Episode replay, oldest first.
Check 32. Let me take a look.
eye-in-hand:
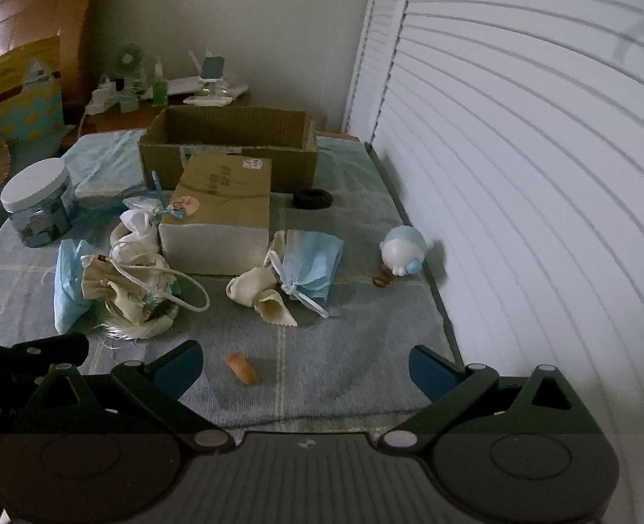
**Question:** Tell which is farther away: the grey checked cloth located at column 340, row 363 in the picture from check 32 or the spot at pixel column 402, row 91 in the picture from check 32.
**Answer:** the spot at pixel column 402, row 91 in the picture from check 32

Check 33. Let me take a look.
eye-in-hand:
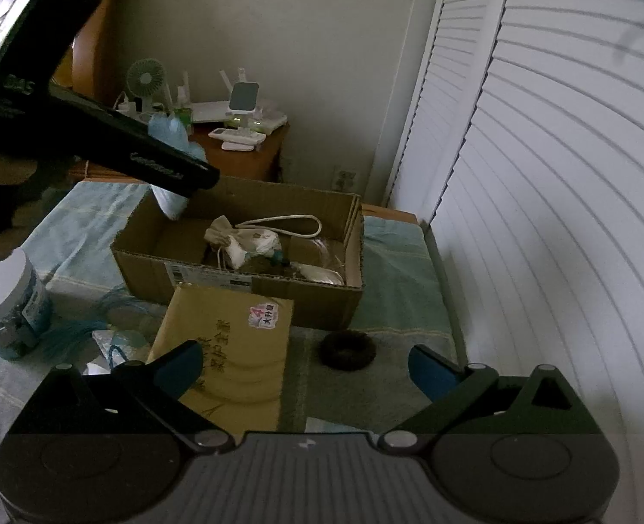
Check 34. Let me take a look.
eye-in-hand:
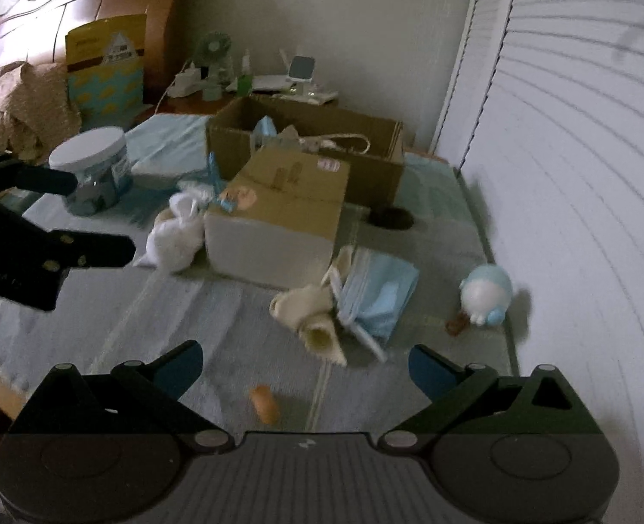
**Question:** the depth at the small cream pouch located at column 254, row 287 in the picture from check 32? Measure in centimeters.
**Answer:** 25.4 cm

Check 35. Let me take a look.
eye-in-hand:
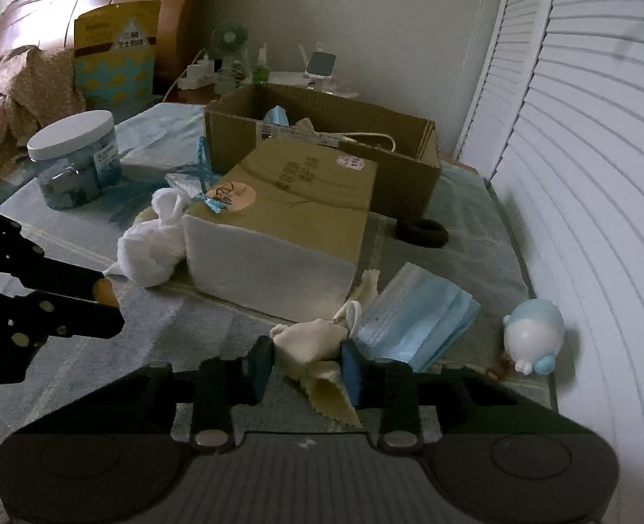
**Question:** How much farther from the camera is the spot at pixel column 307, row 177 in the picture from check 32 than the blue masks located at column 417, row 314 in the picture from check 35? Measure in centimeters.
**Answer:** 21.3 cm

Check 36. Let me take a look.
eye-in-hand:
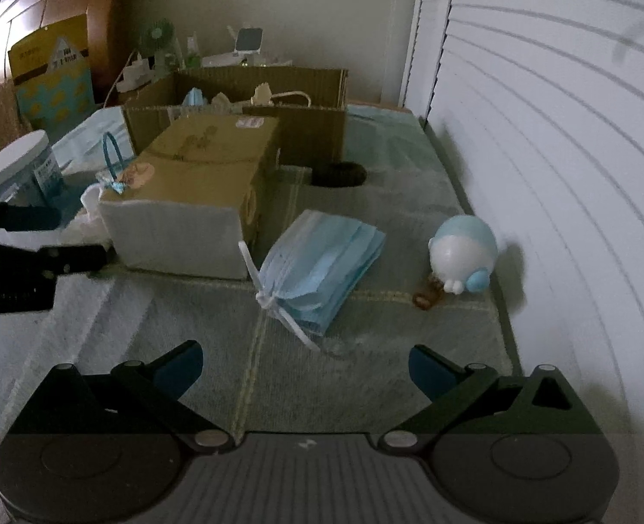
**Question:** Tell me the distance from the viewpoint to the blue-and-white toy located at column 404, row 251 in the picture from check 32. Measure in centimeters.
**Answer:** 30.5 cm

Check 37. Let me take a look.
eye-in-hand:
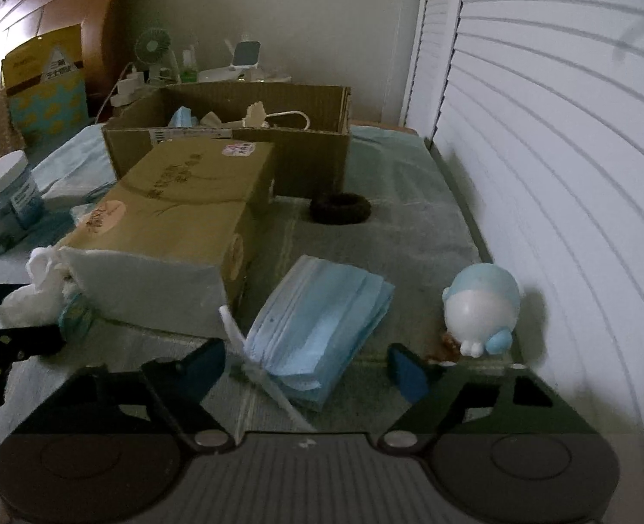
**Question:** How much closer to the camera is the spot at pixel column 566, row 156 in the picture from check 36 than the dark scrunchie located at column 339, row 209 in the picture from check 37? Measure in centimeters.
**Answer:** 8.6 cm

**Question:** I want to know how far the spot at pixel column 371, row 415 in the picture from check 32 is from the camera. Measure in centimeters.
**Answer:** 21.2 cm

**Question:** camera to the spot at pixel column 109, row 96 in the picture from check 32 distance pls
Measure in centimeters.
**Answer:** 71.4 cm

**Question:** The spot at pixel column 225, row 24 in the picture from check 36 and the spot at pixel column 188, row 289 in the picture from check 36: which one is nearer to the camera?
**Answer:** the spot at pixel column 188, row 289 in the picture from check 36

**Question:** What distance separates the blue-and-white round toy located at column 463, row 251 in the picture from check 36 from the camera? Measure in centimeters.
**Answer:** 18.0 cm

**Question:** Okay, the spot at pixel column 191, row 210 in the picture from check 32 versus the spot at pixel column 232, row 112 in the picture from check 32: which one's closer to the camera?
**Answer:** the spot at pixel column 191, row 210 in the picture from check 32

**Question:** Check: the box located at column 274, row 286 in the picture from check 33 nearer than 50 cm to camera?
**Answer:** yes

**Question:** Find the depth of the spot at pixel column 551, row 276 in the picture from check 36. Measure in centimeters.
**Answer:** 15.9 cm

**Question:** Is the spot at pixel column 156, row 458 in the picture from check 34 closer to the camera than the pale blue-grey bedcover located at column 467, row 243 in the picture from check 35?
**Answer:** yes

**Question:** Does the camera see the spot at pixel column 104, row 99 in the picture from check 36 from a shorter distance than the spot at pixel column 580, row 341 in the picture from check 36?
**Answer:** no

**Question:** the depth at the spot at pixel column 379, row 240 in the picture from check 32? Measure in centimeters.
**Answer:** 35.4 cm

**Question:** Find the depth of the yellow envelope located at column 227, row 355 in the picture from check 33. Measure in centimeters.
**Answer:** 19.6 cm

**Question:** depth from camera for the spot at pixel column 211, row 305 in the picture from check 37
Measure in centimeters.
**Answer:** 14.3 cm

